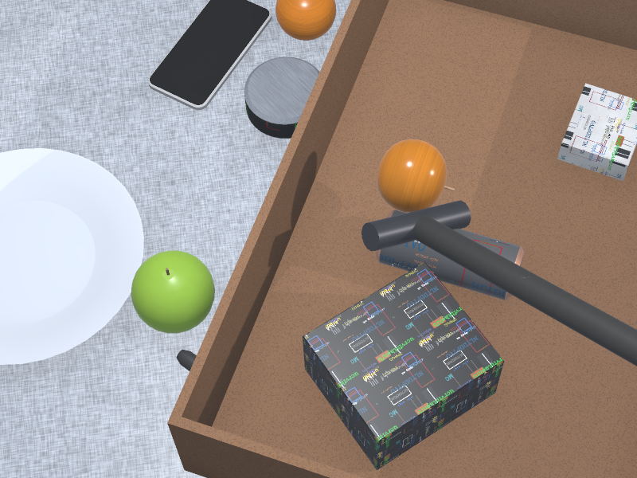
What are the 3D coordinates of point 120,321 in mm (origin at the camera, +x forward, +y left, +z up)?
(1196, 190, -79)

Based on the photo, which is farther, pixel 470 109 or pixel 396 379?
pixel 470 109

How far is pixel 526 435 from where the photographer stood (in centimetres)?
112.9

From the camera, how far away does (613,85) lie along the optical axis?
131.4 centimetres

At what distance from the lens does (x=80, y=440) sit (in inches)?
44.85

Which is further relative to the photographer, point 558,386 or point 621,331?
point 558,386

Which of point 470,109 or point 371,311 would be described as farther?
point 470,109

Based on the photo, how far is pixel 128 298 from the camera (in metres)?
1.208

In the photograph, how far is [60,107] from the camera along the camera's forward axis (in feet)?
4.328

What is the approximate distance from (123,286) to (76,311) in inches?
2.02

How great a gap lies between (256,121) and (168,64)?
128mm

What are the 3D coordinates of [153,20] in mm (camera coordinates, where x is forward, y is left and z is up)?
(1374, 183, 241)

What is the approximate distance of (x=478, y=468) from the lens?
1.115 meters

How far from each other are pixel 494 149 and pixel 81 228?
0.428 m

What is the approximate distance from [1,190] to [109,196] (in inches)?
4.44

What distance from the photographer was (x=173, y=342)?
1185 mm

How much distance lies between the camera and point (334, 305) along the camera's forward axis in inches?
47.10
